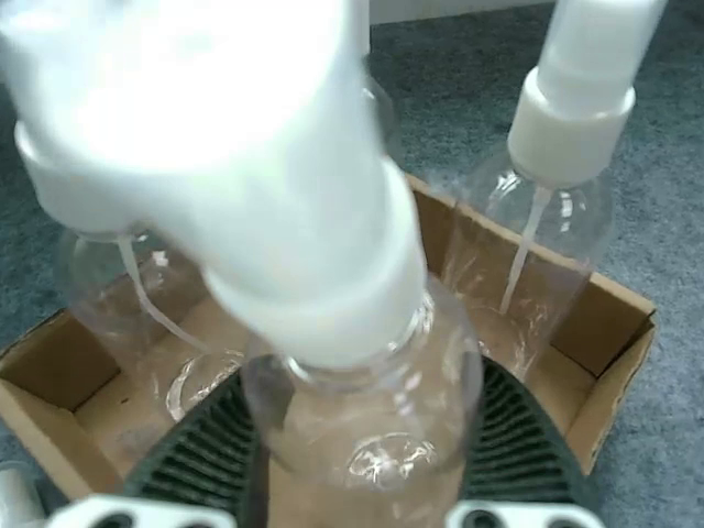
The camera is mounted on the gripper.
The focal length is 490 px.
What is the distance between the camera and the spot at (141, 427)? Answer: 181 mm
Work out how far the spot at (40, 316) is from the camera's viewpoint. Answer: 215 mm
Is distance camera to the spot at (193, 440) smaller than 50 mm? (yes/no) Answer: no
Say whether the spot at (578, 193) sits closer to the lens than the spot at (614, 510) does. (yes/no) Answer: yes
